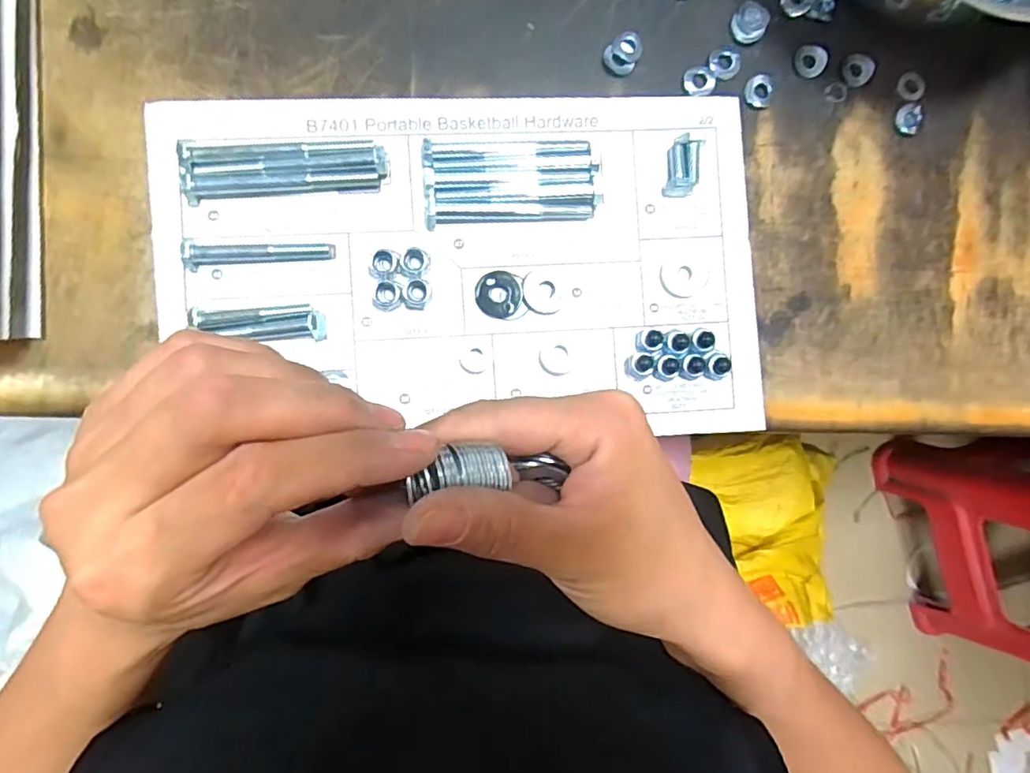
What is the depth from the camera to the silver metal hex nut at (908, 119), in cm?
39.2
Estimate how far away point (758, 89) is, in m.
0.381
